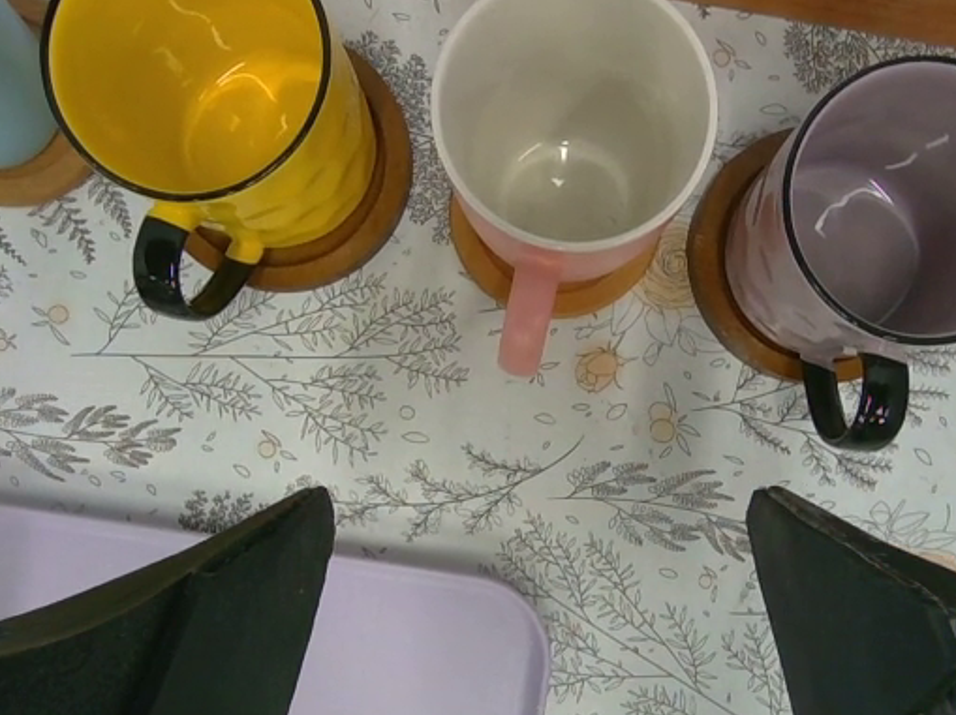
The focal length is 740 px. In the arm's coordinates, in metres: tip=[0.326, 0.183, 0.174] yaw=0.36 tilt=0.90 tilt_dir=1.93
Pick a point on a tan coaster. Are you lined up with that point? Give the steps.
Tan coaster: pixel (38, 181)
Spot straight below the gripper: (543, 468)
Offset right in the image ≈ -0.212 m
Offset up in the image ≈ 0.120 m
Image right, in the arm's axes = (cos(yaw), sin(yaw)) = (cos(0.36), sin(0.36)) = (0.936, 0.352)
Image up, in the arm's axes = (-sin(yaw), cos(yaw)) = (-0.352, 0.936)
Move = offset right · image right + offset up · image up = -0.212 · (0.936, 0.352) + 0.120 · (-0.352, 0.936) = (-0.241, 0.038) m
New position = tip + move = (0.326, 0.183) + (-0.241, 0.038) = (0.085, 0.221) m
Length of the move = √((-0.241)² + 0.038²) = 0.244 m
Lined up (within 0.02 m)? 0.244 ≥ 0.02, so no
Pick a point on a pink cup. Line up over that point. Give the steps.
Pink cup: pixel (571, 85)
Spot straight below the gripper: (543, 468)
Offset right in the image ≈ 0.010 m
Offset up in the image ≈ 0.138 m
Image right, in the arm's axes = (cos(yaw), sin(yaw)) = (cos(0.36), sin(0.36)) = (0.936, 0.352)
Image up, in the arm's axes = (-sin(yaw), cos(yaw)) = (-0.352, 0.936)
Move = offset right · image right + offset up · image up = 0.010 · (0.936, 0.352) + 0.138 · (-0.352, 0.936) = (-0.039, 0.133) m
New position = tip + move = (0.326, 0.183) + (-0.039, 0.133) = (0.287, 0.316) m
Length of the move = √((-0.039)² + 0.133²) = 0.139 m
Lined up to begin with (within 0.02 m)? 0.139 ≥ 0.02, so no
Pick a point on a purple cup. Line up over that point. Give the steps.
Purple cup: pixel (902, 222)
Spot straight below the gripper: (543, 468)
Offset right in the image ≈ 0.148 m
Offset up in the image ≈ 0.101 m
Image right, in the arm's axes = (cos(yaw), sin(yaw)) = (cos(0.36), sin(0.36)) = (0.936, 0.352)
Image up, in the arm's axes = (-sin(yaw), cos(yaw)) = (-0.352, 0.936)
Move = offset right · image right + offset up · image up = 0.148 · (0.936, 0.352) + 0.101 · (-0.352, 0.936) = (0.103, 0.147) m
New position = tip + move = (0.326, 0.183) + (0.103, 0.147) = (0.429, 0.330) m
Length of the move = √(0.103² + 0.147²) = 0.179 m
Lined up to begin with (within 0.02 m)? 0.179 ≥ 0.02, so no
